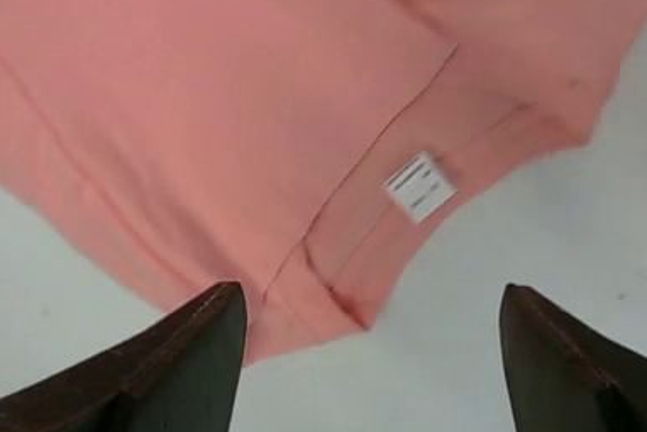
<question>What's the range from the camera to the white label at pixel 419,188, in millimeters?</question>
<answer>311 mm.</answer>
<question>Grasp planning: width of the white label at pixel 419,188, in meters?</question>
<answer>0.026 m.</answer>
